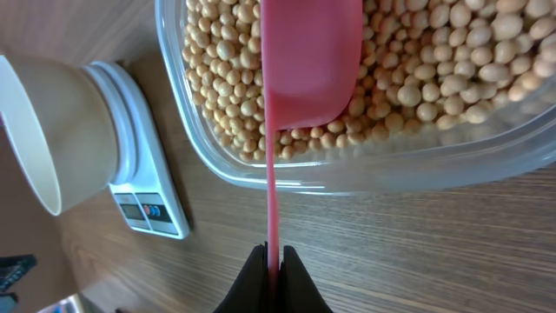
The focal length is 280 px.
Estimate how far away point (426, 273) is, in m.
0.163
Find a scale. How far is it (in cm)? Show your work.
Position in the image: (142, 187)
Edge pixels: (99, 62), (158, 234)
Size in pixels = √((158 - 99)² + (234 - 62)²) = 182 px
Physical size ≈ 21.2 cm
Depth = focal length · physical size / size in pixels = 280 · 21.2 / 182 = 32.6 cm
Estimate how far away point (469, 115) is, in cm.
9.3
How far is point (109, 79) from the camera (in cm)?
28.9
